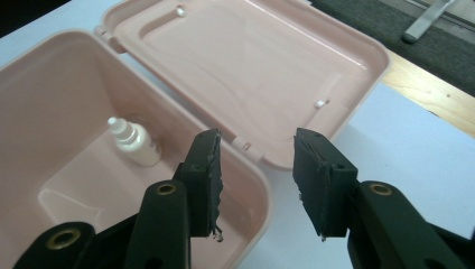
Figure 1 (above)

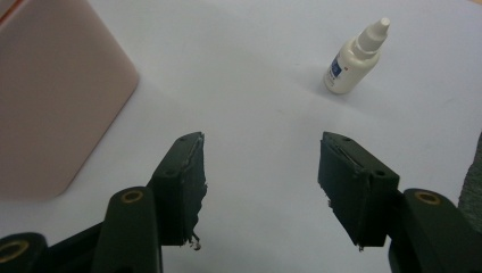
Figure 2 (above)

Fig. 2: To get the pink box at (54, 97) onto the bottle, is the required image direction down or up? Up.
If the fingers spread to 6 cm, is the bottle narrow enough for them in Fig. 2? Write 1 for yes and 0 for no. 1
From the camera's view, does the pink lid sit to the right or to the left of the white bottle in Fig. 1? Right.
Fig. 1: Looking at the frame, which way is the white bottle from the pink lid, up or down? Down.
